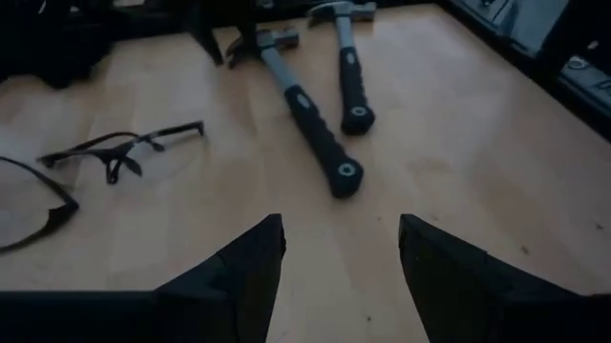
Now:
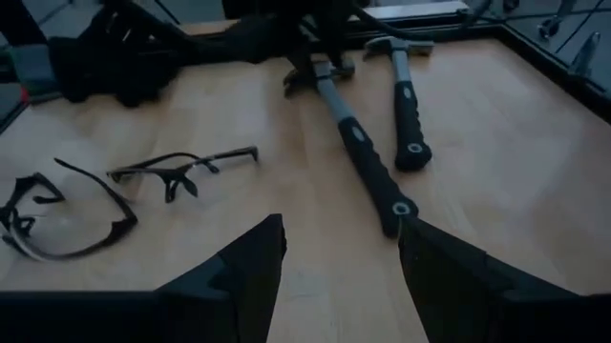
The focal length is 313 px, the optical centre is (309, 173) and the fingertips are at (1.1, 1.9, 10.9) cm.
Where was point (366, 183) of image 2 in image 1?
[313, 148]
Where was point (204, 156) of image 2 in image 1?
[145, 133]
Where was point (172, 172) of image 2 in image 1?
[112, 153]
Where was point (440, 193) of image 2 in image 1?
[384, 154]
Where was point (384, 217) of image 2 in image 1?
[332, 180]
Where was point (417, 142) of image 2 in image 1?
[362, 105]
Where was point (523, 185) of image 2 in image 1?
[460, 141]
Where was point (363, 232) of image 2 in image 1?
[314, 196]
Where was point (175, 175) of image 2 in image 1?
[115, 156]
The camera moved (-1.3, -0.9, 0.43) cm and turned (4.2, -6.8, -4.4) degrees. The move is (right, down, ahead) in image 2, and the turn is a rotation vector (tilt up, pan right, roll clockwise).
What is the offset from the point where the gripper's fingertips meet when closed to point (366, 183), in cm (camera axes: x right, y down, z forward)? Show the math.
Same point in image 1: (313, 148)
Lens distortion: small
Corrected for the turn = (313, 148) rotated by (-4.2, 6.8, 4.4) degrees = (351, 173)
Disparity in x = 351 - 366 = -15 px
Pixels from centre = 351 - 309 = 42 px
Depth = (focal length × move right - pixels from centre × move ahead) / disparity = (313 × (-1.3) - 42 × 0.43) / (-15) = (-406.9 - 18.06) / (-15) = -424.96 / (-15) = 28.3 cm
Right of the camera = (x - centre x) × depth / focal length = (366 - 309) × 28.3 / 313 = 5.2 cm
Down from the camera = (y - centre y) × depth / focal length = (183 - 173) × 28.3 / 313 = 0.9 cm
Offset = (right, down, depth) - fingertips = (5.2, 0.9, 28.3) - (1.1, 1.9, 10.9) = (4.1, -1.0, 17.4) cm
Between the fingers? no
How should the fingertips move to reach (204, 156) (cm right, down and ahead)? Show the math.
Same point in image 1: (145, 133)
Lens distortion: small
Corrected for the turn = (145, 133) rotated by (-4.2, 6.8, 4.4) degrees = (193, 147)
Disparity in x = 193 - 204 = -11 px
Pixels from centre = 193 - 309 = -116 px
Depth = (focal length × move right - pixels from centre × move ahead) / disparity = (313 × (-1.3) - (-116) × 0.43) / (-11) = (-406.9 - (-49.88)) / (-11) = -357.02 / (-11) = 32.5 cm
Right of the camera = (x - centre x) × depth / focal length = (204 - 309) × 32.5 / 313 = -10.9 cm
Down from the camera = (y - centre y) × depth / focal length = (156 - 173) × 32.5 / 313 = -1.8 cm
Offset = (right, down, depth) - fingertips = (-10.9, -1.8, 32.5) - (1.1, 1.9, 10.9) = (-12.0, -3.7, 21.6) cm
Between the fingers? no
